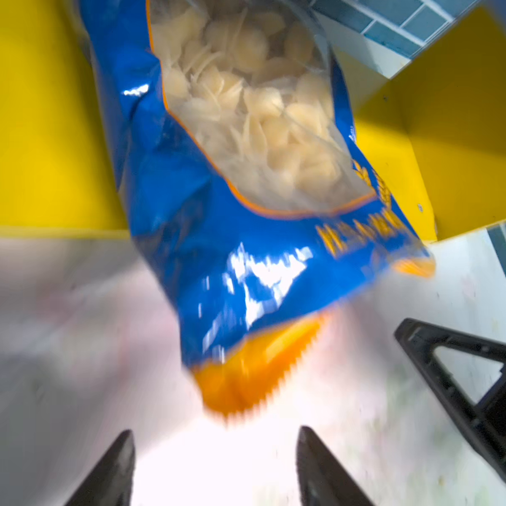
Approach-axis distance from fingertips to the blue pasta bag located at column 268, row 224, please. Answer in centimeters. ~3.4 centimeters
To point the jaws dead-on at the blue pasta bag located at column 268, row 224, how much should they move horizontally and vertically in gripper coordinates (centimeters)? 2.0 centimeters right, 5.8 centimeters up
